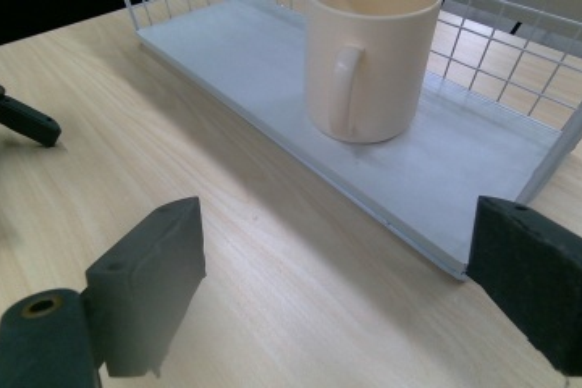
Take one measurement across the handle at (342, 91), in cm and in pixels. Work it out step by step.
Real span ≈ 4.8 cm
Opposite edges: (337, 134), (349, 48)
Apparent span = sqrt((349 - 337)^2 + (134 - 48)^2) = 87 px
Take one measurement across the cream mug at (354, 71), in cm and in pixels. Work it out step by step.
Real span ≈ 7.5 cm
Opposite edges: (306, 71), (422, 71)
Apparent span = 422 - 306 = 116 px
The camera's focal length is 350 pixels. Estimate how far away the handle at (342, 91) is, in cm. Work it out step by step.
Depth = focal length * real span / apparent span = 350 * 4.8 / 87 = 19.3 cm
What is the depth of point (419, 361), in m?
0.174
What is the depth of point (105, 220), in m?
0.231
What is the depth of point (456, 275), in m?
0.199
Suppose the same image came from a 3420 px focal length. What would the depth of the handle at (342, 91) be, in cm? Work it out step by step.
Depth = focal length * real span / apparent span = 3420 * 4.8 / 87 = 188.7 cm
